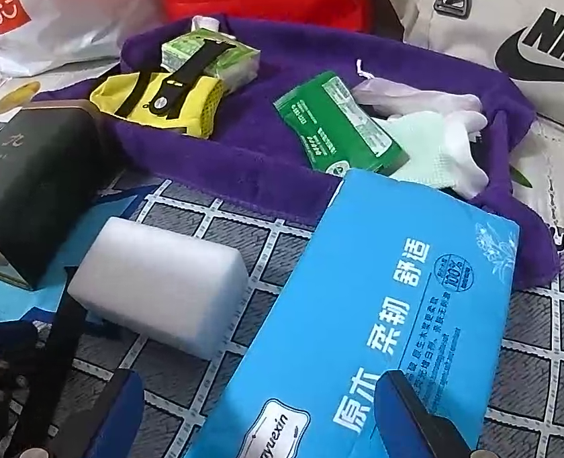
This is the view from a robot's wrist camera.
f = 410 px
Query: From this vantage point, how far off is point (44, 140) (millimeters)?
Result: Roughly 226 millimeters from the viewpoint.
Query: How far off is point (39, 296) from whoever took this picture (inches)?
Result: Estimated at 8.7 inches.
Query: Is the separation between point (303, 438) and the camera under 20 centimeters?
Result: Yes.
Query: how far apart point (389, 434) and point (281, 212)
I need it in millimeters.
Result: Estimated: 160 millimeters.
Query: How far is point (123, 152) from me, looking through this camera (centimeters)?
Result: 27.4 centimeters from the camera.
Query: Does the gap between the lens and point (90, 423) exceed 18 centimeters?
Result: No.
